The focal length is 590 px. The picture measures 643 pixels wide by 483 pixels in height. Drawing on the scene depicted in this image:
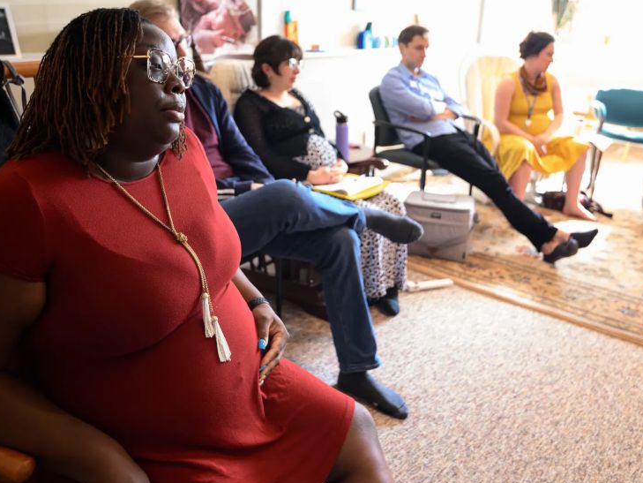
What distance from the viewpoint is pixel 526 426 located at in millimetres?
1907

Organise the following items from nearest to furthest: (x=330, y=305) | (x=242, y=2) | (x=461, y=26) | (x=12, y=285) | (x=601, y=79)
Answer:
1. (x=12, y=285)
2. (x=330, y=305)
3. (x=242, y=2)
4. (x=461, y=26)
5. (x=601, y=79)

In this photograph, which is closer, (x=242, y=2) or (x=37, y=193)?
(x=37, y=193)

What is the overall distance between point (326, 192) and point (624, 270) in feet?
5.88

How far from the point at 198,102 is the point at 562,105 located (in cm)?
257

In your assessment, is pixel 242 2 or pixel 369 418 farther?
pixel 242 2

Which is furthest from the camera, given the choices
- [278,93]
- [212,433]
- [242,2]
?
[242,2]

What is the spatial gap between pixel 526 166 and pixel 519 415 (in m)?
2.13

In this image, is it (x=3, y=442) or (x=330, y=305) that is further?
(x=330, y=305)

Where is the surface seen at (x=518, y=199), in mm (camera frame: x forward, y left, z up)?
(3150, -1043, 224)

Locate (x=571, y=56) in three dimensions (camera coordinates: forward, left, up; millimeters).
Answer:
(6484, -2754, 2042)

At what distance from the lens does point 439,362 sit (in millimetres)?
2228

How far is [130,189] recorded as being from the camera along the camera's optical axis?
0.90m

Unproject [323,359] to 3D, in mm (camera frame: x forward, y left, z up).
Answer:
(2223, -5, -437)

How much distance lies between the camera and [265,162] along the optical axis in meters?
2.57

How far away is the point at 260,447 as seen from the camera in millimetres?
976

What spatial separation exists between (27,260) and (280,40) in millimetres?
1995

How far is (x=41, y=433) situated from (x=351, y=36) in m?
3.91

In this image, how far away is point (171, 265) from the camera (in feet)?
2.86

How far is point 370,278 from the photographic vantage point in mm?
2492

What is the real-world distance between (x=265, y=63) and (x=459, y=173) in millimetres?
1400

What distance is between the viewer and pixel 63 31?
0.88 m

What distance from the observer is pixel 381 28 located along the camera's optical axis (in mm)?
4446
